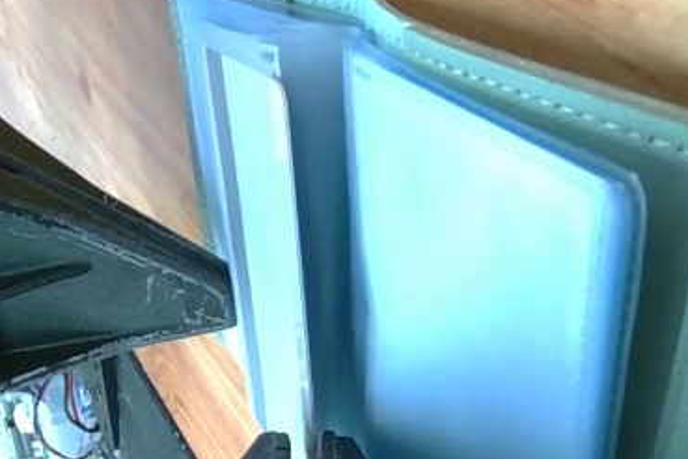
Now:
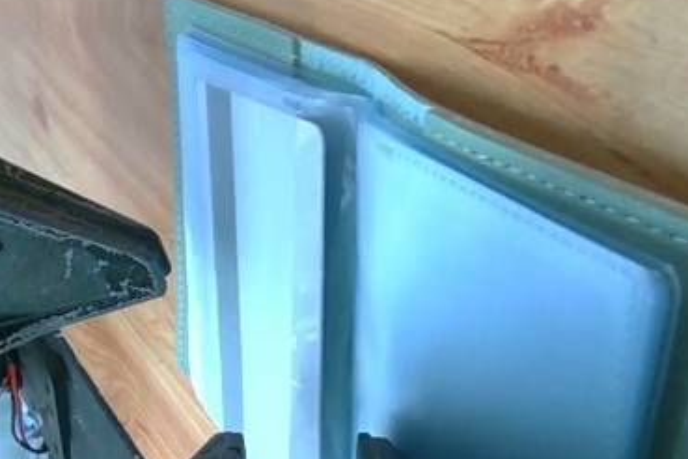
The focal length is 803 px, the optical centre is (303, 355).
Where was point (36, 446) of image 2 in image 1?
[89, 426]
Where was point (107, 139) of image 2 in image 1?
[141, 106]
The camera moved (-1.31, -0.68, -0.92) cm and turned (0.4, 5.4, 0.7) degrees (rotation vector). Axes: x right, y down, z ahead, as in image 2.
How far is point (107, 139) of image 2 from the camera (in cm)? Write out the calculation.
Same point in image 1: (141, 106)
Lens distortion: small
Corrected for the turn = (141, 106) rotated by (-0.4, -5.4, -0.7) degrees = (58, 109)
Disparity in x = 58 − 107 = -49 px
Pixels from centre = 58 − 303 = -245 px
Depth = (focal length × move right − pixels from centre × move ahead) / disparity = (803 × (-1.31) − (-245) × (-0.92)) / (-49) = (-1051.93 − 225.4) / (-49) = -1277.33 / (-49) = 26.1 cm
